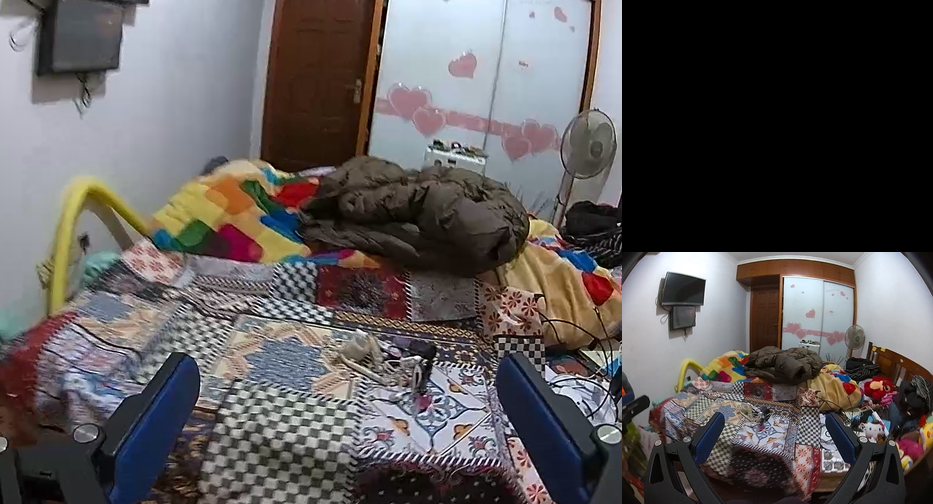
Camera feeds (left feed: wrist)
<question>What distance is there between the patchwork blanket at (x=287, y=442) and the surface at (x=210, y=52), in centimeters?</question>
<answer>231.1 centimeters</answer>
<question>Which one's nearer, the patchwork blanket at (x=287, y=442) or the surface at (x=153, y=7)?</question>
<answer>The patchwork blanket at (x=287, y=442)</answer>
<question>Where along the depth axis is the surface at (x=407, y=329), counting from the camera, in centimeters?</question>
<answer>67.1 centimeters</answer>
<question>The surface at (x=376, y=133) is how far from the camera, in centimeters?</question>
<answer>229.6 centimeters</answer>
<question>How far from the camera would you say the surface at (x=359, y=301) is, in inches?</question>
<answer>31.5 inches</answer>
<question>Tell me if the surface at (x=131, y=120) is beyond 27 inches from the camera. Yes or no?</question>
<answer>Yes</answer>
